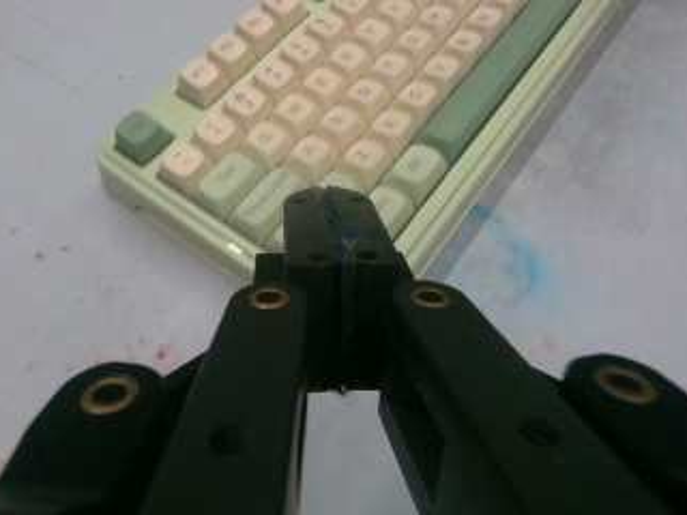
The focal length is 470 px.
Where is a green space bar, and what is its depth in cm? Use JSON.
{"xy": [447, 134], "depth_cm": 18.0}
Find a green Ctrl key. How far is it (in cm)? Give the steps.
Pixel: (142, 136)
Endpoints: (122, 120), (155, 153)
Size in the image = sqrt((155 - 122)**2 + (153 - 120)**2) = 47 px
Physical size ~ 1.9 cm
Depth = focal length * physical size / size in the image = 470 * 1.9 / 47 = 19.0 cm
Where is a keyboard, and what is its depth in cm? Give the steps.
Pixel: (372, 97)
Endpoints: (101, 141), (516, 141)
Size in the image = 516 - 101 = 415 px
Physical size ~ 17.6 cm
Depth = focal length * physical size / size in the image = 470 * 17.6 / 415 = 19.9 cm
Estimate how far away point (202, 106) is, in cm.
20.4
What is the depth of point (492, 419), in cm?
5.4
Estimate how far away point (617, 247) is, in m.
0.18
